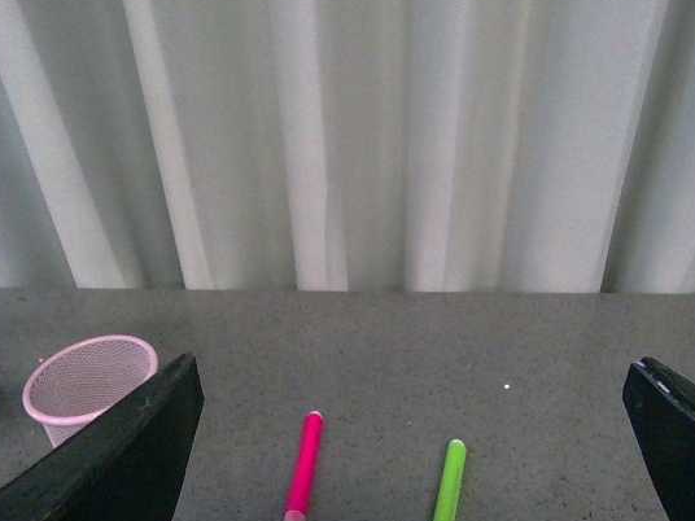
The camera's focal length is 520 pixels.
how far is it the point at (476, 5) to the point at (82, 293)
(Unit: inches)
~22.7in
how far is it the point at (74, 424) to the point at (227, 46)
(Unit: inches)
~15.8in
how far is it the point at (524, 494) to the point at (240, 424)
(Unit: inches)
~9.8in
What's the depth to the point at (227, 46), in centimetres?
~55.1cm
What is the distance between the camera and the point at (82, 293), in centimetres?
~67.0cm
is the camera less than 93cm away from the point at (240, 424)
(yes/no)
yes
